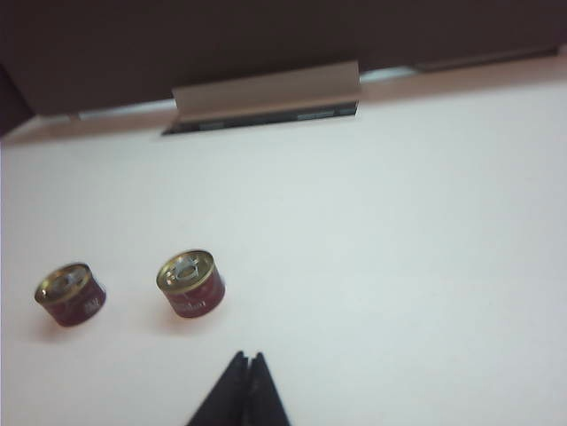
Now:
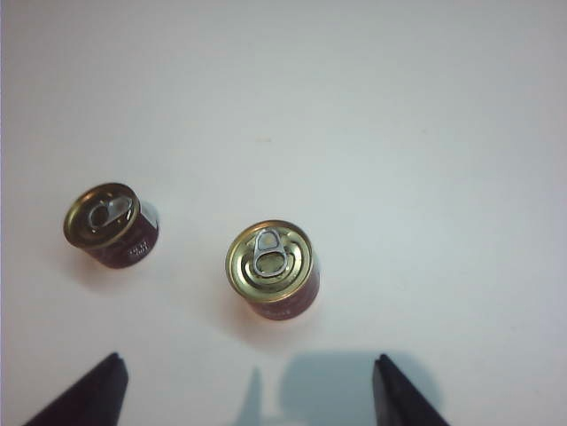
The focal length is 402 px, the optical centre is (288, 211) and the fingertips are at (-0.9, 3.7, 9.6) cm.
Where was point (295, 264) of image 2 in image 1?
[202, 269]
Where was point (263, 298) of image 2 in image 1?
[183, 290]
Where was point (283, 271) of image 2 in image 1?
[195, 275]
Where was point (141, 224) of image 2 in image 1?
[93, 285]
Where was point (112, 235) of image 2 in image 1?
[72, 290]
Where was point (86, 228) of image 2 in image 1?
[52, 292]
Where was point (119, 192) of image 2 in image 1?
[76, 267]
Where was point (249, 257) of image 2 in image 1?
[173, 273]
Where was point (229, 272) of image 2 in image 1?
[160, 283]
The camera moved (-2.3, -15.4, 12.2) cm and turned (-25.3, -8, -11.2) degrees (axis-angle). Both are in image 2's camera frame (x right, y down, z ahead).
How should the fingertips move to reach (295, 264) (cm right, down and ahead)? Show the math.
Same point in image 1: (202, 269)
Lens distortion: small
With the camera's turn undone = (202, 269) rotated by (25.3, 8, 11.2) degrees = (266, 76)
Parallax in y = 76 - 264 = -188 px
Pixels from centre = 76 - 211 = -135 px
Depth = (focal length · move down - pixels from centre · move ahead) / parallax = (402 · (-15.4) - (-135) · 12.2) / (-188) = (-6190.8 - (-1647)) / (-188) = -4543.8 / (-188) = 24.2 cm
Right of the camera = (x - centre x) · depth / focal length = (295 - 288) · 24.2 / 402 = 0.4 cm
Down from the camera = (y - centre y) · depth / focal length = (264 - 211) · 24.2 / 402 = 3.2 cm
From the fingertips = (right, down, depth) - fingertips = (0.4, 3.2, 24.2) - (-0.9, 3.7, 9.6) = (1.3, -0.5, 14.6) cm
Is that point where the fingertips would close? no
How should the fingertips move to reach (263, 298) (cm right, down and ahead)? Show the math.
Same point in image 1: (183, 290)
Lens distortion: small
With the camera's turn undone = (183, 290) rotated by (25.3, 8, 11.2) degrees = (245, 94)
Parallax in y = 94 - 298 = -204 px
Pixels from centre = 94 - 211 = -117 px
Depth = (focal length · move down - pixels from centre · move ahead) / parallax = (402 · (-15.4) - (-117) · 12.2) / (-204) = (-6190.8 - (-1427.4)) / (-204) = -4763.4 / (-204) = 23.3 cm
Right of the camera = (x - centre x) · depth / focal length = (263 - 288) · 23.3 / 402 = -1.4 cm
Down from the camera = (y - centre y) · depth / focal length = (298 - 211) · 23.3 / 402 = 5.0 cm
From the fingertips = (right, down, depth) - fingertips = (-1.4, 5.0, 23.3) - (-0.9, 3.7, 9.6) = (-0.5, 1.3, 13.7) cm
Is that point where the fingertips would close? no
